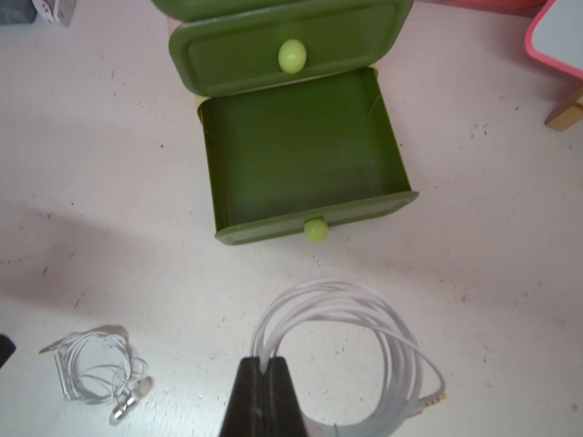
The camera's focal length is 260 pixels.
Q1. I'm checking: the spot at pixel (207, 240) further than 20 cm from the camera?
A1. yep

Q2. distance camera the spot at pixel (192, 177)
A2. About 32.1 cm.

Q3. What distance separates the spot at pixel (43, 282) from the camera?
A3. 27.8 cm from the camera.

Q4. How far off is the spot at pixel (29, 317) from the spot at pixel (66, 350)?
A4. Roughly 5.9 cm in a straight line.

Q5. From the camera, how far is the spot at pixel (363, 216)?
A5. Depth: 29.1 cm.

